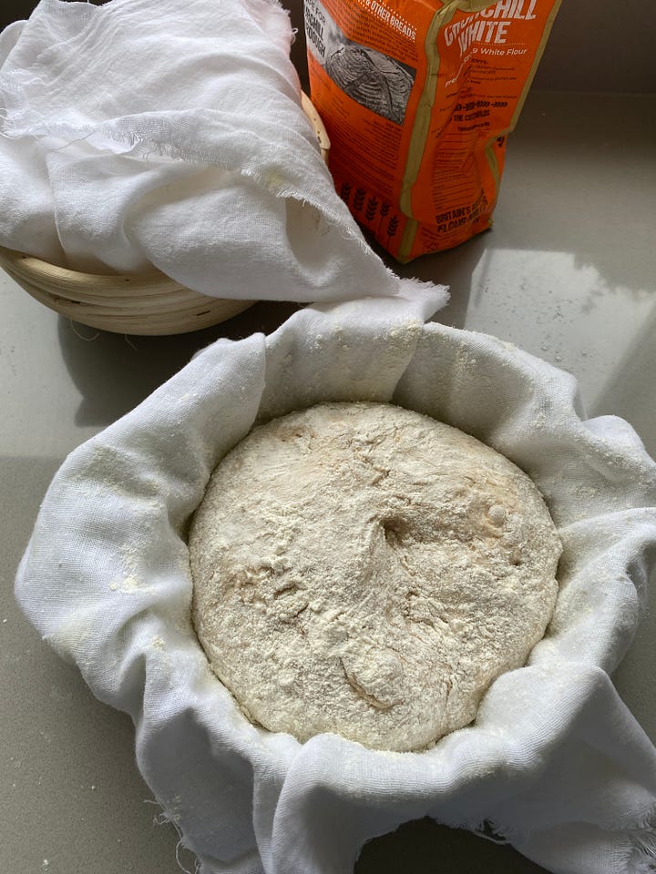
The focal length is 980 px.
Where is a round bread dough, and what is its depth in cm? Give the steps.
Position in the image: (367, 574)
Endpoints: (192, 577), (553, 572)
Apparent size = √((553 - 192)² + (577 - 572)²) = 361 px
Physical size ≈ 18.5 cm
Depth = focal length × physical size / apparent size = 980 × 18.5 / 361 = 50.2 cm
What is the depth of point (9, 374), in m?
0.656
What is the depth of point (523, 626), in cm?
49.9
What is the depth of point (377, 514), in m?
0.510
